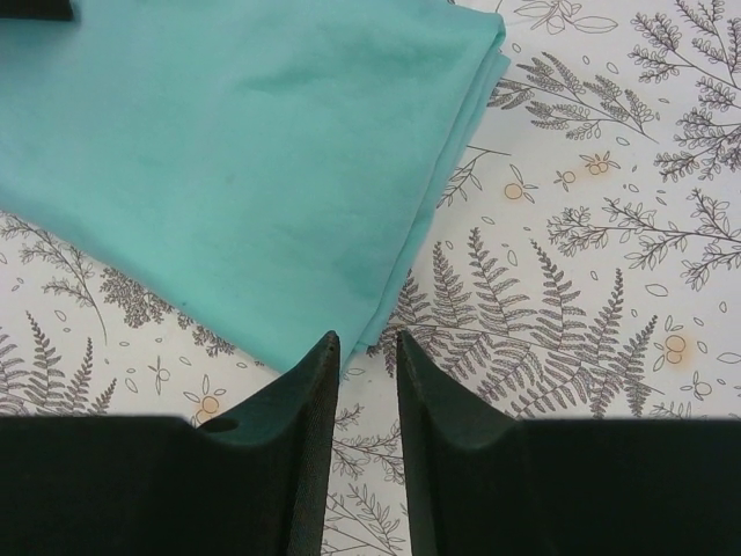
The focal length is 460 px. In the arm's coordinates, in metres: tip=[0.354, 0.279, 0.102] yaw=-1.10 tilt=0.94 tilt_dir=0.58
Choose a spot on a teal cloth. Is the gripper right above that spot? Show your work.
Teal cloth: pixel (250, 155)
Going straight down, the gripper lands at: (393, 330)
Offset right in the picture ≈ -0.064 m
Offset up in the picture ≈ 0.083 m
Picture right, in the arm's axes = (cos(yaw), sin(yaw)) = (cos(-1.10), sin(-1.10)) = (0.454, -0.891)
Picture up, in the arm's axes = (-sin(yaw), cos(yaw)) = (0.891, 0.454)
Move = offset right × picture right + offset up × picture up = -0.064 × (0.454, -0.891) + 0.083 × (0.891, 0.454) = (0.045, 0.095) m
Goal = tip + move = (0.354, 0.279) + (0.045, 0.095) = (0.399, 0.374) m
Length of the move = √(0.045² + 0.095²) = 0.105 m
Lined up (within 0.02 m)? 0.105 ≥ 0.02, so no
